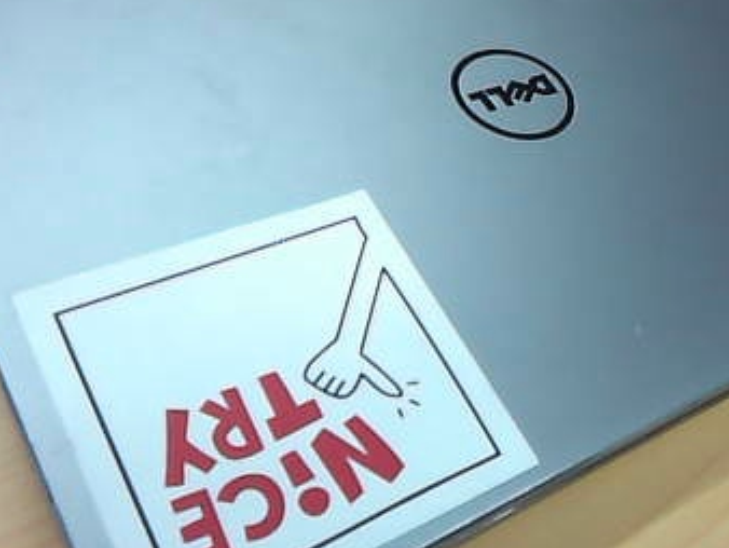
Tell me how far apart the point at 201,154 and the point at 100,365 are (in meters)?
0.07

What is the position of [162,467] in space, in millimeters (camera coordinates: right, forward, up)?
(-42, 219, -41)

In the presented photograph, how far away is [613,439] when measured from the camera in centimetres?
23.7

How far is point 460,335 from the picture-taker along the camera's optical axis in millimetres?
248

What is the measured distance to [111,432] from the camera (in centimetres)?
22.3

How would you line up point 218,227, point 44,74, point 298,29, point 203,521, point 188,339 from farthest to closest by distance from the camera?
point 298,29 > point 44,74 > point 218,227 > point 188,339 > point 203,521

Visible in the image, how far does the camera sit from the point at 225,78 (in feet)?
0.95

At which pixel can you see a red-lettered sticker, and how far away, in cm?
(268, 398), 23.1 cm

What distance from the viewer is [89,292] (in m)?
0.24

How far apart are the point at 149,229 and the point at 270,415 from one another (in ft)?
0.20

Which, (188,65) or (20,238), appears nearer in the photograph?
(20,238)

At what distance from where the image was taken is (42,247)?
24.9 cm

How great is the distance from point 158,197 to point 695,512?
6.35 inches

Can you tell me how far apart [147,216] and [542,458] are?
0.379 ft

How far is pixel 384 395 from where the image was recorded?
0.773 feet

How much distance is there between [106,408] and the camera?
22.6cm

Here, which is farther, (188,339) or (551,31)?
(551,31)

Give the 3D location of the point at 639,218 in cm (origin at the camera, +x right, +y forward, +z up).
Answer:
(8.1, 28.0, 1.6)
